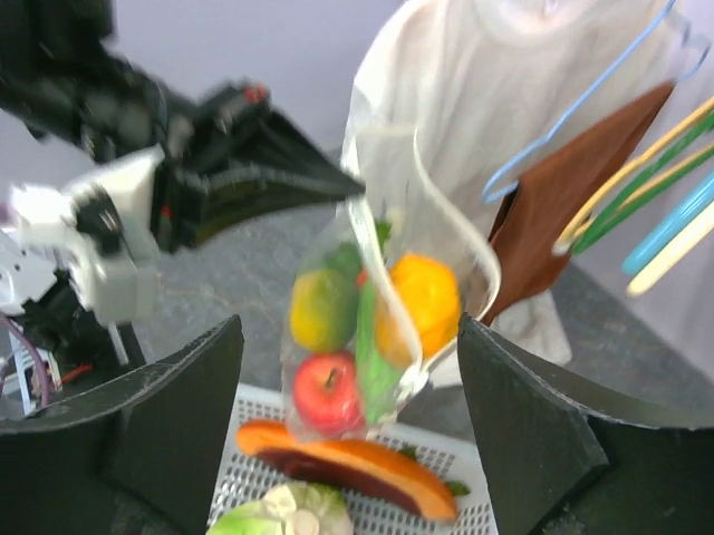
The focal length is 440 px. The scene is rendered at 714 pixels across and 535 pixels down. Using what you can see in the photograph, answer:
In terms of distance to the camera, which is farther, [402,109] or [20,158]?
[20,158]

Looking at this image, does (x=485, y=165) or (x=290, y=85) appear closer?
(x=485, y=165)

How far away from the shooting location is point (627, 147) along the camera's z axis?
53.9cm

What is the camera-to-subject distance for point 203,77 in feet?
2.472

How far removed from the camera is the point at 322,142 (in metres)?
1.012

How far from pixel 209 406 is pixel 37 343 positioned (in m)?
0.523

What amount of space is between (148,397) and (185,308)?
2.042 ft

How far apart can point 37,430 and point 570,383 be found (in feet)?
0.297

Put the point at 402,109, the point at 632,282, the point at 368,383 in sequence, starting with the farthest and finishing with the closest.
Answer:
the point at 402,109
the point at 368,383
the point at 632,282

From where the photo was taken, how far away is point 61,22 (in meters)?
0.203

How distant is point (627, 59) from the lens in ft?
1.670

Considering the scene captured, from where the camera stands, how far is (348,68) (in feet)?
2.969

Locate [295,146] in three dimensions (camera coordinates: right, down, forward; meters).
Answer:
(-0.039, -0.079, 0.283)

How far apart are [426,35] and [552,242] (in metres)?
0.326

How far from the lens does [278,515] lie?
0.427 m

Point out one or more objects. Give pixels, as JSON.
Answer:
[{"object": "zipper strip", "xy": [417, 167]}, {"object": "bag", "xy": [368, 323]}]

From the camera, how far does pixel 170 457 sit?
8.9cm

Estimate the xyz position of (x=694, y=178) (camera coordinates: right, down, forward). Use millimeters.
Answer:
(462, -122, 586)
